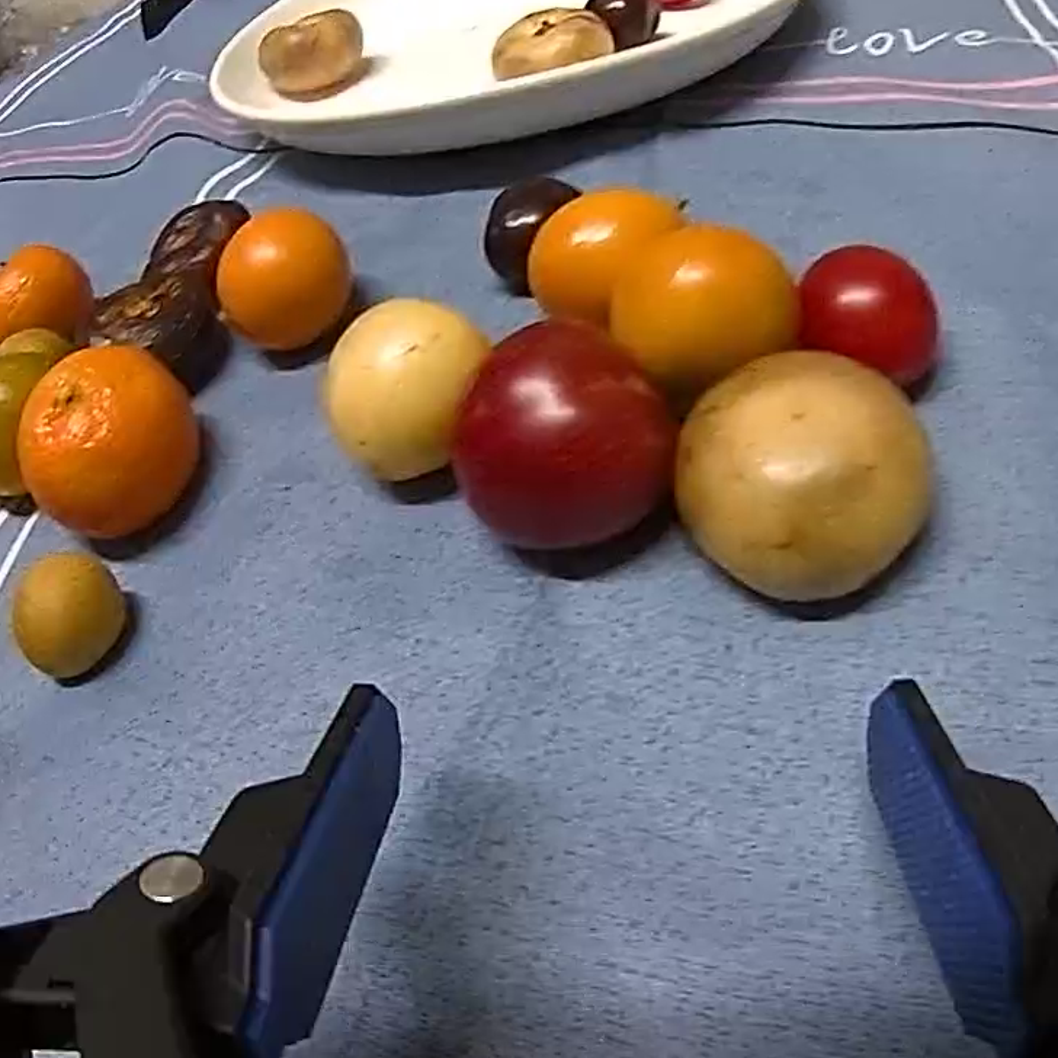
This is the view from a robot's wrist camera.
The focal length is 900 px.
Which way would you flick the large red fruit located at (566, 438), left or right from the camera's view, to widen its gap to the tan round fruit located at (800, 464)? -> left
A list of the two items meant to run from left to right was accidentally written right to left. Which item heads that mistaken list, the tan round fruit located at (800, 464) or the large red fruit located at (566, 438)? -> the tan round fruit
